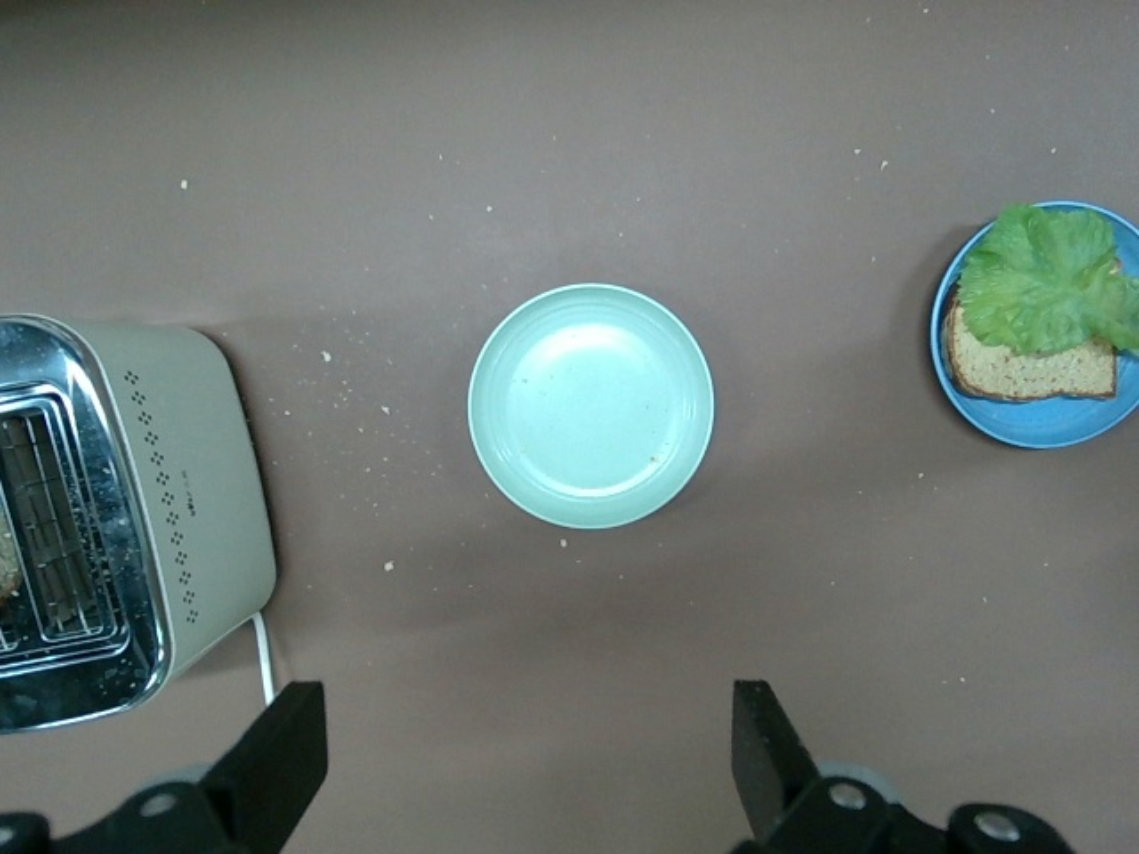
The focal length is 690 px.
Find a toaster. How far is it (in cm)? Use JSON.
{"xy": [136, 543], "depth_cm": 40.7}
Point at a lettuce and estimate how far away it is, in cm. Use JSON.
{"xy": [1042, 289], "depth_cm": 53.8}
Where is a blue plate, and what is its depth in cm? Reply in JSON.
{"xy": [1054, 422], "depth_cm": 57.4}
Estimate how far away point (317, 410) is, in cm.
57.8
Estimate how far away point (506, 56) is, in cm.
54.8
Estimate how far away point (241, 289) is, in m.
0.566
